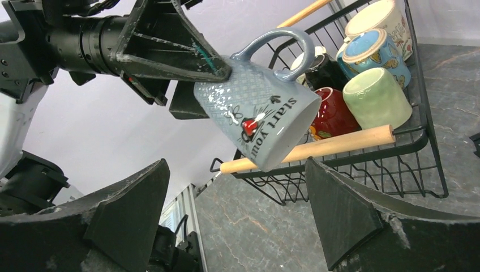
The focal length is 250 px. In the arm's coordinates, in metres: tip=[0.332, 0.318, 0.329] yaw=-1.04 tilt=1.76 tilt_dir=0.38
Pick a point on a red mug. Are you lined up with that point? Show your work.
Red mug: pixel (333, 107)
Spot straight below the gripper: below the image
Error right in the image ≈ 0.061 m
Error up in the image ≈ 0.295 m
Image right, in the arm's axes = (cos(yaw), sin(yaw)) = (cos(-1.04), sin(-1.04)) = (0.506, -0.862)
Image up, in the arm's axes = (-sin(yaw), cos(yaw)) = (0.862, 0.506)
Move = error right × image right + error up × image up = 0.061 × (0.506, -0.862) + 0.295 × (0.862, 0.506) = (0.285, 0.097) m
Goal = tip + move = (0.332, 0.318) + (0.285, 0.097) = (0.617, 0.415) m
Distance to move = √(0.285² + 0.097²) = 0.301 m
Lined up (within 0.02 m)? 0.301 ≥ 0.02, so no
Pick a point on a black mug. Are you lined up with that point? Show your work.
Black mug: pixel (320, 68)
Spot straight below the gripper: below the image
Error right in the image ≈ 0.079 m
Error up in the image ≈ 0.392 m
Image right, in the arm's axes = (cos(yaw), sin(yaw)) = (cos(-1.04), sin(-1.04)) = (0.506, -0.862)
Image up, in the arm's axes = (-sin(yaw), cos(yaw)) = (0.862, 0.506)
Move = error right × image right + error up × image up = 0.079 × (0.506, -0.862) + 0.392 × (0.862, 0.506) = (0.378, 0.130) m
Goal = tip + move = (0.332, 0.318) + (0.378, 0.130) = (0.710, 0.448) m
Distance to move = √(0.378² + 0.130²) = 0.400 m
Lined up (within 0.02 m)? 0.400 ≥ 0.02, so no
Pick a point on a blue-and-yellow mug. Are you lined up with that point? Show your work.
Blue-and-yellow mug: pixel (374, 51)
Spot straight below the gripper: below the image
Error right in the image ≈ 0.166 m
Error up in the image ≈ 0.319 m
Image right, in the arm's axes = (cos(yaw), sin(yaw)) = (cos(-1.04), sin(-1.04)) = (0.506, -0.862)
Image up, in the arm's axes = (-sin(yaw), cos(yaw)) = (0.862, 0.506)
Move = error right × image right + error up × image up = 0.166 × (0.506, -0.862) + 0.319 × (0.862, 0.506) = (0.359, 0.018) m
Goal = tip + move = (0.332, 0.318) + (0.359, 0.018) = (0.691, 0.336) m
Distance to move = √(0.359² + 0.018²) = 0.359 m
Lined up (within 0.02 m)? 0.359 ≥ 0.02, so no
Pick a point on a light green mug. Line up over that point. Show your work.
Light green mug: pixel (376, 97)
Spot straight below the gripper: below the image
Error right in the image ≈ 0.125 m
Error up in the image ≈ 0.243 m
Image right, in the arm's axes = (cos(yaw), sin(yaw)) = (cos(-1.04), sin(-1.04)) = (0.506, -0.862)
Image up, in the arm's axes = (-sin(yaw), cos(yaw)) = (0.862, 0.506)
Move = error right × image right + error up × image up = 0.125 × (0.506, -0.862) + 0.243 × (0.862, 0.506) = (0.273, 0.015) m
Goal = tip + move = (0.332, 0.318) + (0.273, 0.015) = (0.605, 0.333) m
Distance to move = √(0.273² + 0.015²) = 0.273 m
Lined up already (within 0.02 m)? 0.273 ≥ 0.02, so no
